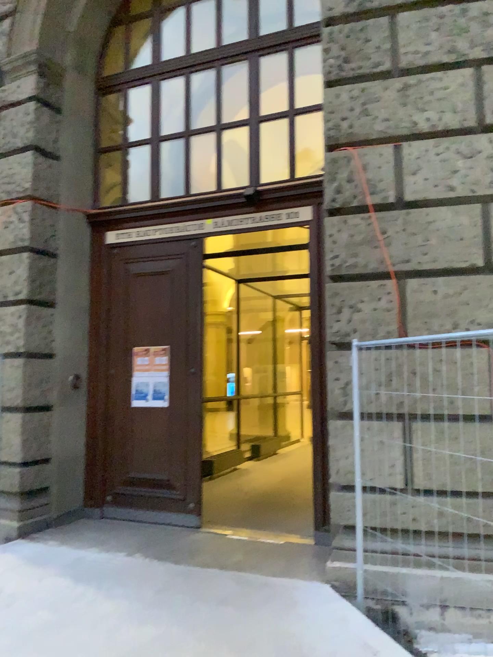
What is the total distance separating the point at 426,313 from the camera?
3854mm

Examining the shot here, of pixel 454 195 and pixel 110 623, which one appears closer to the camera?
pixel 110 623

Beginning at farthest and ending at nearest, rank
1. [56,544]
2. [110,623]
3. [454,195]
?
1. [56,544]
2. [454,195]
3. [110,623]

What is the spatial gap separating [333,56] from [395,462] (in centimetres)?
307

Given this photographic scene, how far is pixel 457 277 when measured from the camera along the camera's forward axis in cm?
383

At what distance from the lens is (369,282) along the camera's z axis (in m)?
3.98

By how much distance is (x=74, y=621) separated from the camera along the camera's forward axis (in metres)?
3.24

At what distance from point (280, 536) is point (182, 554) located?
0.88 metres

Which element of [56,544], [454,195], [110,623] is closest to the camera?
[110,623]

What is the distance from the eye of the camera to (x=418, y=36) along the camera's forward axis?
407cm

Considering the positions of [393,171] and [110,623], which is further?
[393,171]

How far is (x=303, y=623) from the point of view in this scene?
3.20 meters

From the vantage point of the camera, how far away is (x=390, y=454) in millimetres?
3707

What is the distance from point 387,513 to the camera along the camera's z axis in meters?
3.70

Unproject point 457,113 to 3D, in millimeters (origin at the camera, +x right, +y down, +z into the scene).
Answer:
(1531, -1509, 3953)

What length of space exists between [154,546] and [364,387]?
7.51 feet

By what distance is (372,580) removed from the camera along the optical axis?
3.52 metres

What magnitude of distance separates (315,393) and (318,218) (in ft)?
4.26

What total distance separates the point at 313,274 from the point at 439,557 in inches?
82.6

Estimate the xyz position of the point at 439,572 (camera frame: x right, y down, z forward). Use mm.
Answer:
(1166, 1512, 3289)

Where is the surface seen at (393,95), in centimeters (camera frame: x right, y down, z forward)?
(110, -169, 407)

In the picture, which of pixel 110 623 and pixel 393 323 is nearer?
pixel 110 623

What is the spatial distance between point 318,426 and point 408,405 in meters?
0.72
